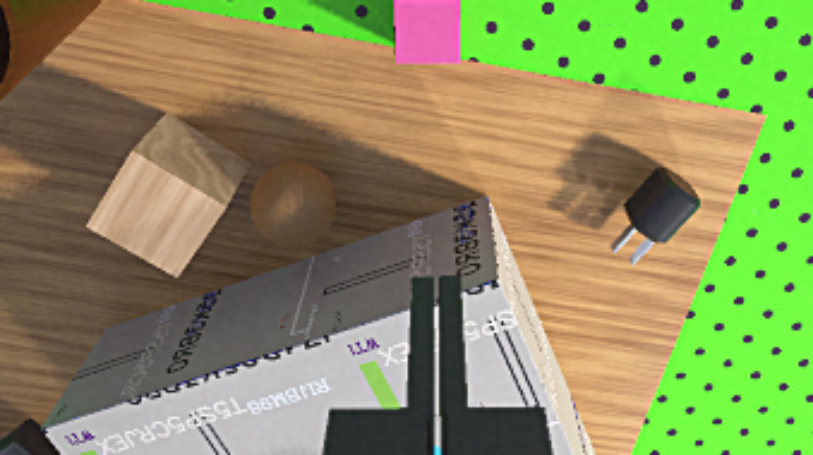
Seen from the gripper's frame, the fingertips reach the box at (305, 355) by moving 6 cm left, 14 cm down and 15 cm forward.
Looking down the gripper's axis, the fingertips are behind the ball at (293, 204) by 19 cm.
Distance from the claw tips to the charger at (658, 209) is estimated at 25 cm.
The distance between the lens and the block at (428, 22) is 34 cm.
The distance separating the cube at (169, 195) from the fingertips is 24 cm.
